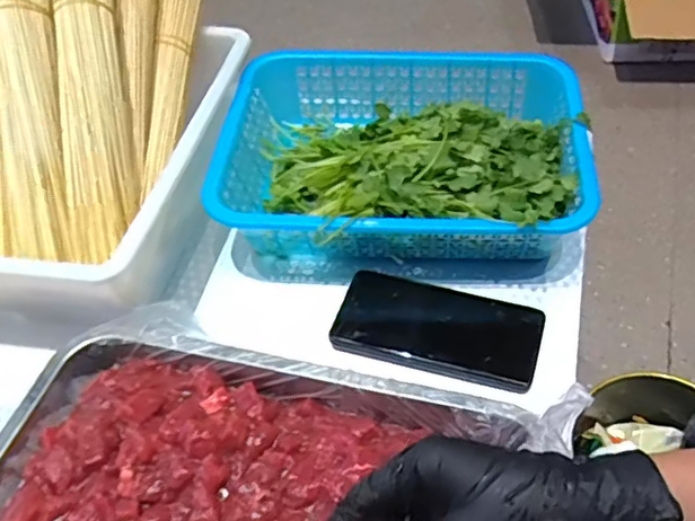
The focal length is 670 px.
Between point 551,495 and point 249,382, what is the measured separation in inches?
9.62

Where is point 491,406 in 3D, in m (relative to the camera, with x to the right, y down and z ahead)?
(0.097, 0.096, 0.433)

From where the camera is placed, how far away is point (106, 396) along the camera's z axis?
0.482m

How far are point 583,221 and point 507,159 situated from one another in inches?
3.44

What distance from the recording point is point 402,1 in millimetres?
1990

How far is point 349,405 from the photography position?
469 millimetres

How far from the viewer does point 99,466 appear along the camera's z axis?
0.453m

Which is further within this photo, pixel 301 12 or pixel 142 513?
pixel 301 12

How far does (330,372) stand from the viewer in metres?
0.469

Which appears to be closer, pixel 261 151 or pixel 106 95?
pixel 106 95

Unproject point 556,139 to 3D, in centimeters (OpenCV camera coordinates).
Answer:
(19.3, -11.1, 59.3)

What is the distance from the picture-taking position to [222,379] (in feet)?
1.601

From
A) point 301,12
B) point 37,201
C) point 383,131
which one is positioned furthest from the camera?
point 301,12

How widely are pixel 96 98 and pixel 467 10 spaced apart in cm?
159.4

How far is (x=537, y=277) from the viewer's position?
0.558m

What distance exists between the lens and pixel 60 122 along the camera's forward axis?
1.841 ft

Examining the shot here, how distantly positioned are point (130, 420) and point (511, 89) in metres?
0.457

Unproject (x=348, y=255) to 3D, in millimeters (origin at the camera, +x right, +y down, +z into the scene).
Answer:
(4, -4, 573)

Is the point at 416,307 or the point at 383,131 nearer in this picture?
the point at 416,307

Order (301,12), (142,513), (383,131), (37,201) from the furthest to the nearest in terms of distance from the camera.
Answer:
(301,12) > (383,131) > (37,201) > (142,513)

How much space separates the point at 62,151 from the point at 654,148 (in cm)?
134.0

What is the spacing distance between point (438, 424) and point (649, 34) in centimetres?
145.1

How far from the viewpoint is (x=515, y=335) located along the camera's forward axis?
0.515m
